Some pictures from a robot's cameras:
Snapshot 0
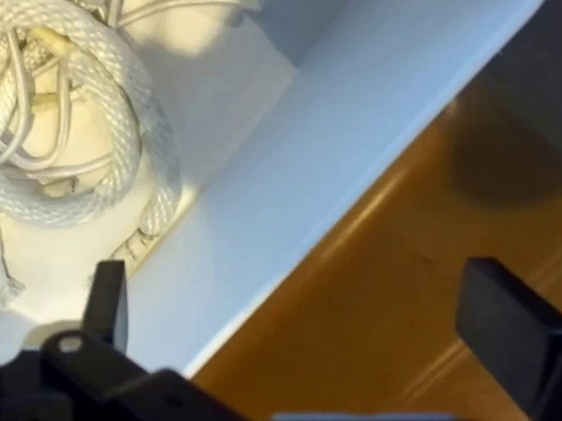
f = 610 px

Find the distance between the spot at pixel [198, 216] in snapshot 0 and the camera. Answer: 0.408 metres.
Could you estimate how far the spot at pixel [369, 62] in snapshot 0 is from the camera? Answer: 0.339 metres.
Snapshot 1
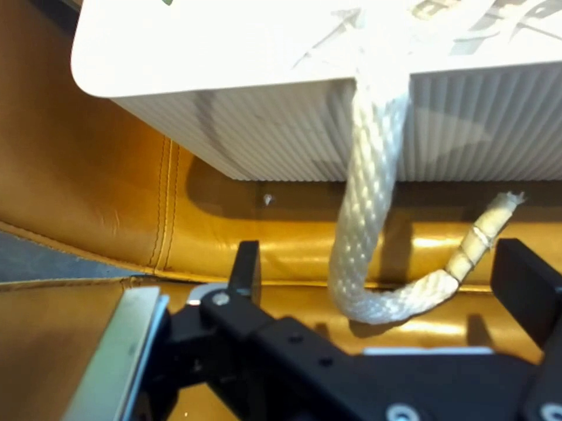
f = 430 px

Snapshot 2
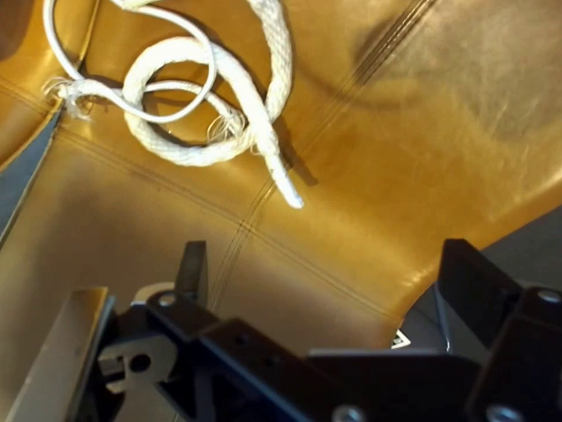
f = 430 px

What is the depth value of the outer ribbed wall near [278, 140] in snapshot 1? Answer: 0.252 metres.
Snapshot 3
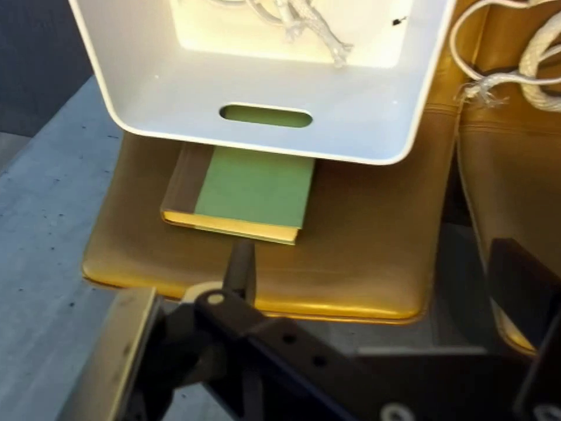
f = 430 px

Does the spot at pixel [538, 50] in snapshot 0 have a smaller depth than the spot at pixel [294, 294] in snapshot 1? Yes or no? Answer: No.
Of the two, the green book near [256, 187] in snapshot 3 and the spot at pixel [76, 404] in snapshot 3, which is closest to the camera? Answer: The spot at pixel [76, 404] in snapshot 3.
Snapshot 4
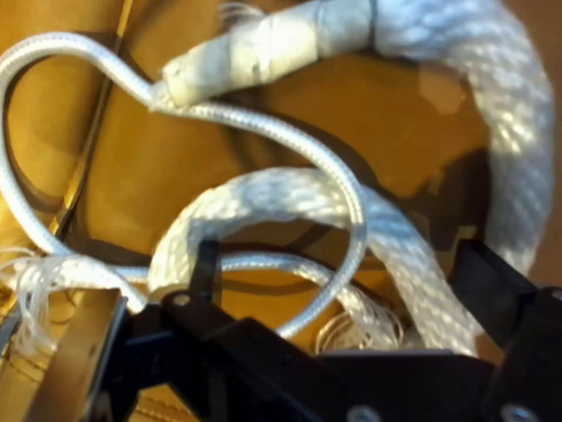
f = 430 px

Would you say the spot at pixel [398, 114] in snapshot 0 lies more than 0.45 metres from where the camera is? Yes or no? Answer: No.
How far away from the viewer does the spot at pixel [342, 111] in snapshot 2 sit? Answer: 0.378 metres.
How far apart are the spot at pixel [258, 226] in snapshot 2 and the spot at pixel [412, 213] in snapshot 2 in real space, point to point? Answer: 0.153 metres.
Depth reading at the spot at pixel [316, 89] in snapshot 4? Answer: 0.147 metres.
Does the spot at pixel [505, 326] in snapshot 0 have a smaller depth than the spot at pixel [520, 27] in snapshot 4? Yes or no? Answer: No.
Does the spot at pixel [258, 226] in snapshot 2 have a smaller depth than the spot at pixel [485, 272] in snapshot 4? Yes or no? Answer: No.
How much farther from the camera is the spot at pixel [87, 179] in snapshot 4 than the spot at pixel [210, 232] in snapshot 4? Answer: 0.026 metres.
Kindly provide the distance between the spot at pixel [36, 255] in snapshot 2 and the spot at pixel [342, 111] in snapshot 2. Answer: 0.285 metres.
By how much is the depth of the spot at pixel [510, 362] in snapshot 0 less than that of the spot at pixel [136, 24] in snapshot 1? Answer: 0.097 metres.
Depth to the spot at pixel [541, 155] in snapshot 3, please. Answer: 0.492 metres.
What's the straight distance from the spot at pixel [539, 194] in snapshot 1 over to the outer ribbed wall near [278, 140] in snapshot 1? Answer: 0.180 metres.
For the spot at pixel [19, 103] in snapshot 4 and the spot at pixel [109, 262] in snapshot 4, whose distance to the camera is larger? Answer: The spot at pixel [109, 262] in snapshot 4.
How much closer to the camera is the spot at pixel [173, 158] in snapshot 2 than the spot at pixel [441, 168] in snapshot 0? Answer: 0.073 metres.
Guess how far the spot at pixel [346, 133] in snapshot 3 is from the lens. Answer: 0.428 metres.
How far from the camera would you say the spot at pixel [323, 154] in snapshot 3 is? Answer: 0.407 metres.
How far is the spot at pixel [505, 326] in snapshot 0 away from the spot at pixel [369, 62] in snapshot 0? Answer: 0.218 metres.
